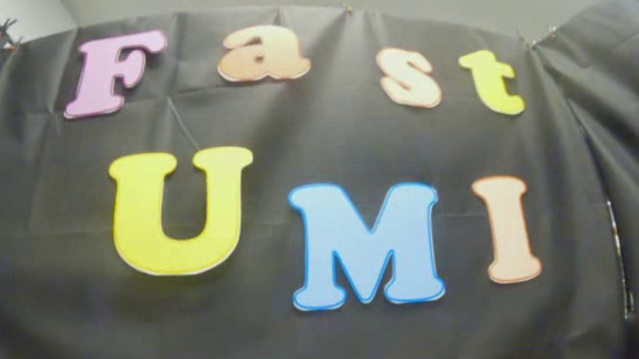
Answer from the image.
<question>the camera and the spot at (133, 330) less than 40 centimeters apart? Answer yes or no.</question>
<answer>No.</answer>
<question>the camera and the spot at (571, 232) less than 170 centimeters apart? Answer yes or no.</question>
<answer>Yes.</answer>
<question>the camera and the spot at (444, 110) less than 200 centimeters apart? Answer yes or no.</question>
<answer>Yes.</answer>
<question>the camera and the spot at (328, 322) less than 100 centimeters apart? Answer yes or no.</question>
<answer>Yes.</answer>
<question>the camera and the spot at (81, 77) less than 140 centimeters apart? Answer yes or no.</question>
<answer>Yes.</answer>
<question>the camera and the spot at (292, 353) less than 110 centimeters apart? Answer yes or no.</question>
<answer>Yes.</answer>
